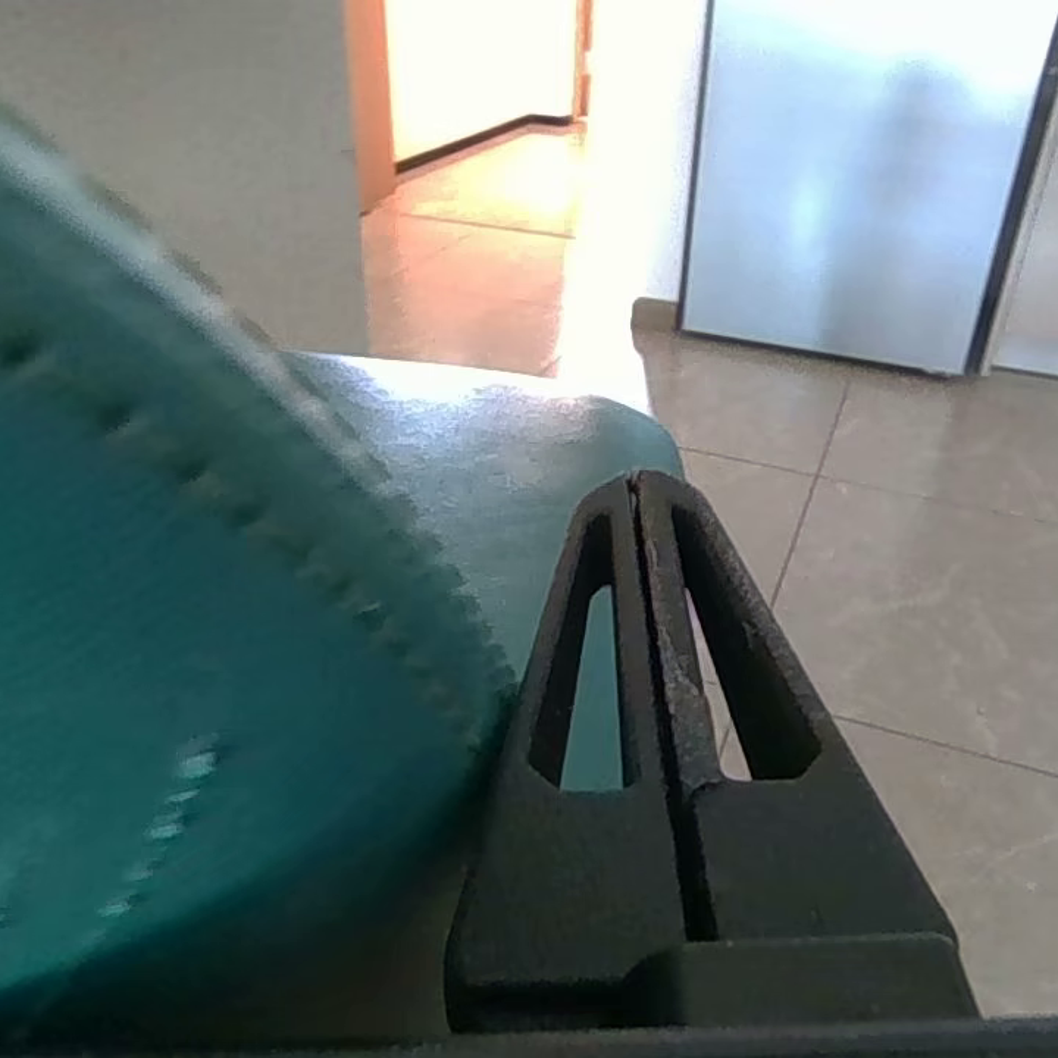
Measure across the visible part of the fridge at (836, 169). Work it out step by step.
True size ≈ 65.6 cm
Edge pixels: (695, 155), (1027, 189)
Size in pixels = √((1027 − 695)² + (189 − 155)²) = 334 px
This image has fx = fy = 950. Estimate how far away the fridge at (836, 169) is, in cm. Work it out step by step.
Distance from the camera = focal length × true size / size in pixels = 950 × 65.6 / 334 = 186.6 cm
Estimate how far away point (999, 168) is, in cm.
176.7
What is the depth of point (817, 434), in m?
1.82
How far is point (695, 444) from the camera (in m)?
1.74
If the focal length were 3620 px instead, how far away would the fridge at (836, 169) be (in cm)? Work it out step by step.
Distance from the camera = focal length × true size / size in pixels = 3620 × 65.6 / 334 = 711.0 cm
